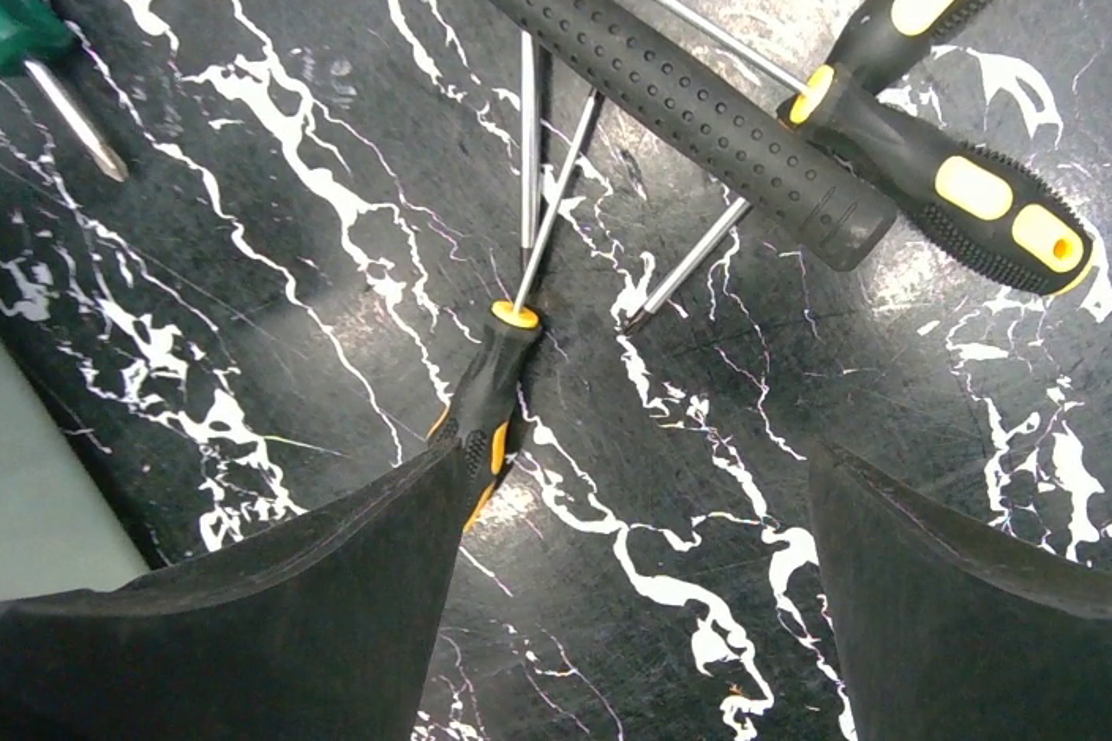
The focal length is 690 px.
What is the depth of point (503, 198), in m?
0.207
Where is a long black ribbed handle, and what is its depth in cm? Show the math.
Location: (673, 94)
Edge pixels: (657, 136), (706, 70)
Apparent size = √((706 - 657)² + (136 - 70)²) = 82 px
True size ≈ 1.9 cm
Distance = focal length × true size / apparent size = 690 × 1.9 / 82 = 16.0 cm
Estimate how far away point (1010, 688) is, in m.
0.067
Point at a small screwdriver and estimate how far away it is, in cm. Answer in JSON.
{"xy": [21, 37], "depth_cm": 19.9}
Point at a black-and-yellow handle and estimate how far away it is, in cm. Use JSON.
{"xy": [980, 204], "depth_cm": 15.8}
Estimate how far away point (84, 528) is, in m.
0.252
